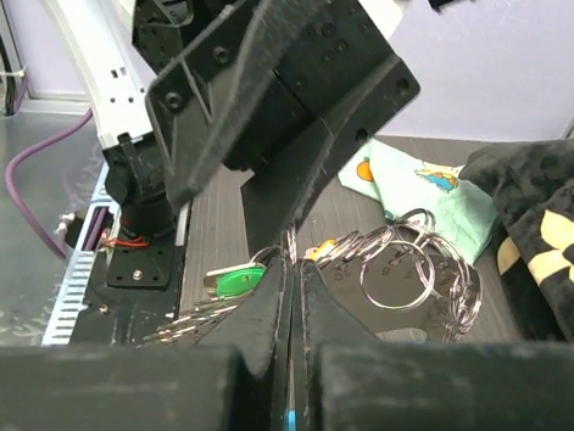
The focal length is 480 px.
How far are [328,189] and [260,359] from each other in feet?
2.129

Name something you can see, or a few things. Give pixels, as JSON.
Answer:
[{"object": "green-tagged key", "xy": [237, 275]}]

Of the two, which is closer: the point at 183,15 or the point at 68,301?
the point at 183,15

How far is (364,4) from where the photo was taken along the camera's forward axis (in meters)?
0.228

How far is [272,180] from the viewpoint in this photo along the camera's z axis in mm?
221

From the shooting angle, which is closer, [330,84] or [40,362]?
[40,362]

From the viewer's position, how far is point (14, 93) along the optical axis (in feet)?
2.531

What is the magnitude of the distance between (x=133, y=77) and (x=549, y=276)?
0.468 m

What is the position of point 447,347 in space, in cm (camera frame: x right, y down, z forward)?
(1.2, 0.9, 3.4)

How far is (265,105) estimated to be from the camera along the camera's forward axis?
231 mm

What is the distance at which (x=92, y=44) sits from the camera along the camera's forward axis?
470mm

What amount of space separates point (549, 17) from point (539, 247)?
1.562 ft

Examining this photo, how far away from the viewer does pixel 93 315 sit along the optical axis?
1.698ft

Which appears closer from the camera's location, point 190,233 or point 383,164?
point 190,233

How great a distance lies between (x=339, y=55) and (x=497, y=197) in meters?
0.428

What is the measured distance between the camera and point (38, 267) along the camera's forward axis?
0.557m

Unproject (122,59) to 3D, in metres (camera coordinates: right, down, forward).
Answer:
(-0.166, -0.159, 0.485)

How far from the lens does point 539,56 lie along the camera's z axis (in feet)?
2.670
